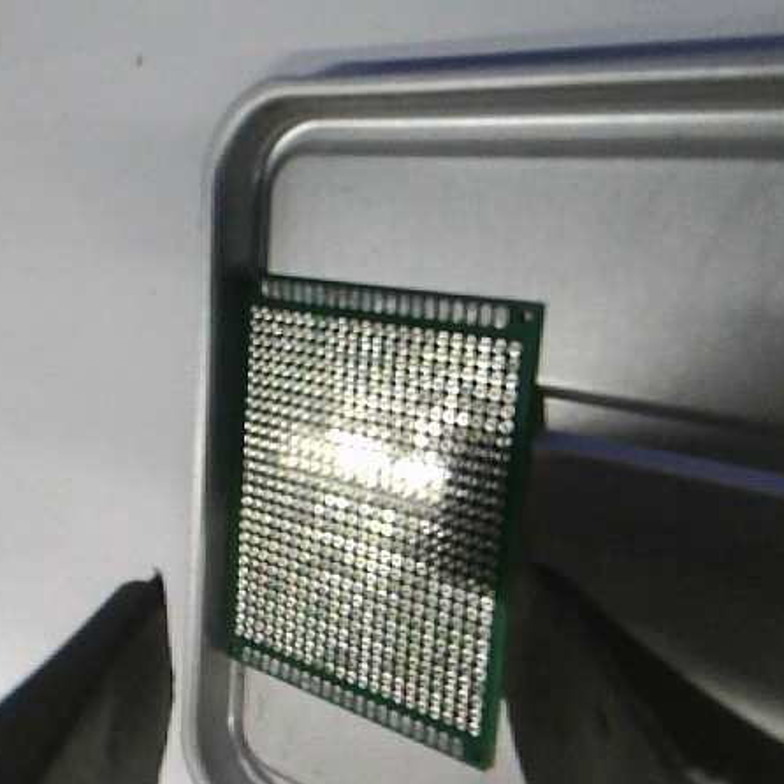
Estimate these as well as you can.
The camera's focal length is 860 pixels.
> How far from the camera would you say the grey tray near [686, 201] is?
The distance from the camera to the grey tray comes out to 12.0 cm.
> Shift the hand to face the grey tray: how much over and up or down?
Aligning the claw with the grey tray in the gripper's frame takes 4.7 cm to the right and 5.5 cm up.
